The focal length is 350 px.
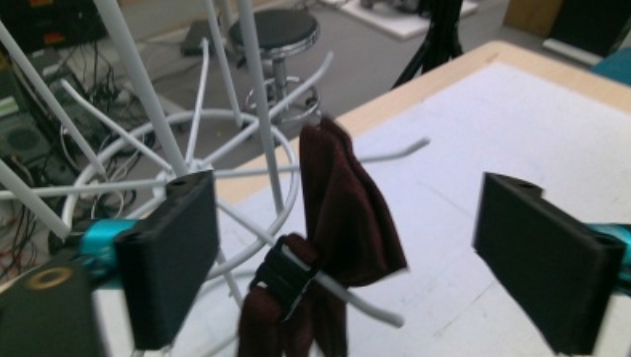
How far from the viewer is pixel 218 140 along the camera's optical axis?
1537 mm

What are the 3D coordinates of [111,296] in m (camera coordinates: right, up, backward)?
(-0.200, -0.116, -0.337)

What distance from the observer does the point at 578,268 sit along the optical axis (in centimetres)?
6.4

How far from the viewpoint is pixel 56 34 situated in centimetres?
210.7

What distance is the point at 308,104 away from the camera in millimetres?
1620

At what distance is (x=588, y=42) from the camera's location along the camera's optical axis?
1781 millimetres

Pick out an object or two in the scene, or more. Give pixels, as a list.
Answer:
- dark maroon strap (345, 199)
- black buckle (285, 272)

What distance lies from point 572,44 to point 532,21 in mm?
269

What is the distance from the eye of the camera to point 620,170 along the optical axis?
0.419m

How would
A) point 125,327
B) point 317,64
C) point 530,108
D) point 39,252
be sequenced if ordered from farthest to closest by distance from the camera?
point 317,64, point 39,252, point 530,108, point 125,327

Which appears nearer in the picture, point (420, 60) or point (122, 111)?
point (420, 60)

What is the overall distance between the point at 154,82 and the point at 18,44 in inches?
38.18

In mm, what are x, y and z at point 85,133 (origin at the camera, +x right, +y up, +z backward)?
(-952, 186, -1419)

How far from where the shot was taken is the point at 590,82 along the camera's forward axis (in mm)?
572

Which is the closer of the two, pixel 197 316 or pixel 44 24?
pixel 197 316

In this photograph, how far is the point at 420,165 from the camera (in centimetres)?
44.0

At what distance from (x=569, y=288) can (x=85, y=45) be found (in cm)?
279.4

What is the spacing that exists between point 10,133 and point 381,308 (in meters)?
1.363
